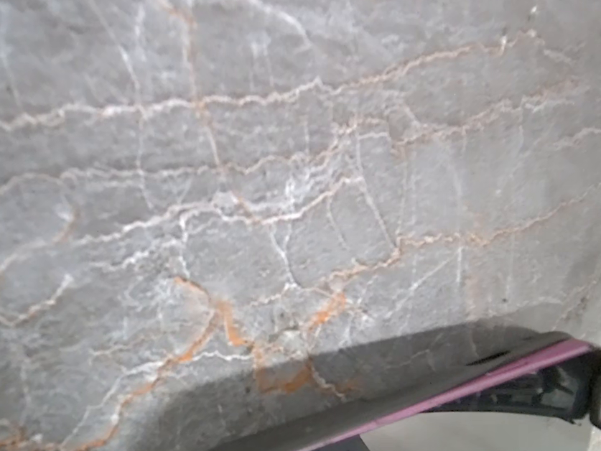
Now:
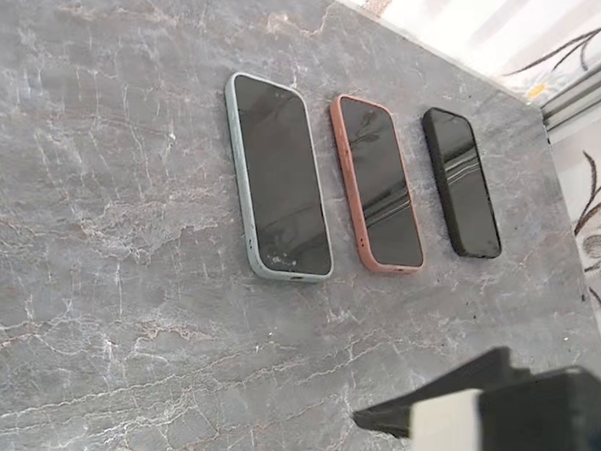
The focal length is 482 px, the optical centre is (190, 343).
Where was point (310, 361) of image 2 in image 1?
[587, 98]
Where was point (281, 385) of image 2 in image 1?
[530, 147]
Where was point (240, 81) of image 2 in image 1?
out of view
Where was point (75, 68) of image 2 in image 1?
out of view
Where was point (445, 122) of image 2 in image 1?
out of view
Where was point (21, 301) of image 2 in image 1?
out of view
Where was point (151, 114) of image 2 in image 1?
out of view
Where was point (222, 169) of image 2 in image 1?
out of view
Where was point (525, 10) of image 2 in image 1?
out of view
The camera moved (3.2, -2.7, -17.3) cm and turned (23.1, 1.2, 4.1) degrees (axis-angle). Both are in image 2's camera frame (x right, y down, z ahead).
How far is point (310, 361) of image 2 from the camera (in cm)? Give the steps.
Match in image 1: (587, 98)
Lens distortion: small, but non-square pixels can throw off triangulation
Estimated depth ≈ 34.5 cm
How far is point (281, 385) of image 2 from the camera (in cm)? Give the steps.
Match in image 1: (530, 147)
Lens distortion: small, but non-square pixels can throw off triangulation
Estimated depth ≈ 32.7 cm
